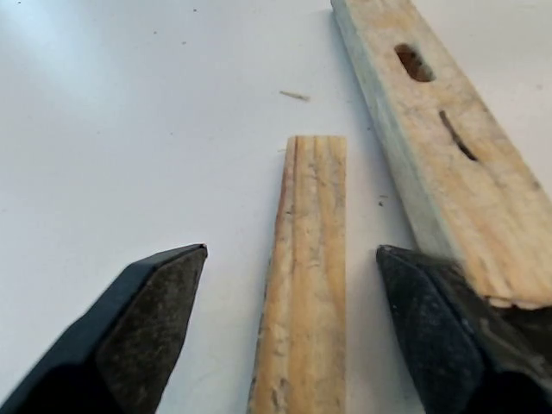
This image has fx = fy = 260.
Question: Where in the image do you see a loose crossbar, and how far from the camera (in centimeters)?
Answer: <312, 190>, 10 centimeters

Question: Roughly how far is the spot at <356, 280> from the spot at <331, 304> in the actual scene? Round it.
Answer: The straight-line distance between the spot at <356, 280> and the spot at <331, 304> is 2 centimeters.

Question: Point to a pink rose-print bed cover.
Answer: I can't see the pink rose-print bed cover here.

